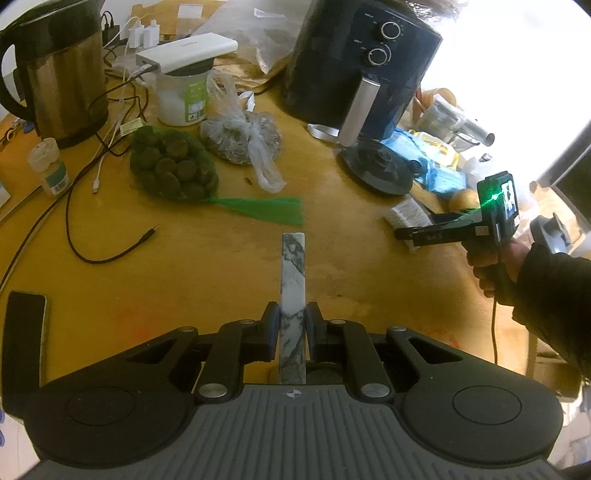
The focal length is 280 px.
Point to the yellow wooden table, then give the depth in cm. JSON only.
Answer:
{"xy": [206, 273], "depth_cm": 28.2}

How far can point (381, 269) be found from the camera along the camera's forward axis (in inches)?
13.28

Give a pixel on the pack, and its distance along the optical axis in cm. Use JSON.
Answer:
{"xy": [406, 213], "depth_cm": 37.0}

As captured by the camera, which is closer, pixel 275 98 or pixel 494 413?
pixel 494 413

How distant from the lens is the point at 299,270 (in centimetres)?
13.9

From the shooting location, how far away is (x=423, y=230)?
1.067 feet

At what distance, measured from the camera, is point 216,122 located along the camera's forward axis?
1.152 ft

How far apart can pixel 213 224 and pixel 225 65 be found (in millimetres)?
356

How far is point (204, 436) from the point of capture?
4.3 centimetres

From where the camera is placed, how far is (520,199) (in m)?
0.377

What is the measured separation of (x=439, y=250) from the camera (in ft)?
1.237

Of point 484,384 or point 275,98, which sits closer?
point 484,384

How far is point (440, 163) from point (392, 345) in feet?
1.529

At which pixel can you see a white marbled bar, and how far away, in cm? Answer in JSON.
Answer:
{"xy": [293, 266], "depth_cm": 14.0}

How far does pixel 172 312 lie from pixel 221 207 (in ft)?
0.456

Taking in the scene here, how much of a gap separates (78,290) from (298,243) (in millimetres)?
269

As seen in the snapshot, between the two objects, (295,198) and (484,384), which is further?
(295,198)

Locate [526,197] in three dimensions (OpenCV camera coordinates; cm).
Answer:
(43.6, -9.5, 37.2)

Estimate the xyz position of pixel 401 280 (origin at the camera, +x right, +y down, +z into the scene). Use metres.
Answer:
(0.138, 0.041, 0.337)

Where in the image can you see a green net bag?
[170, 165]

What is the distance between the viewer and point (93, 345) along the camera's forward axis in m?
0.217
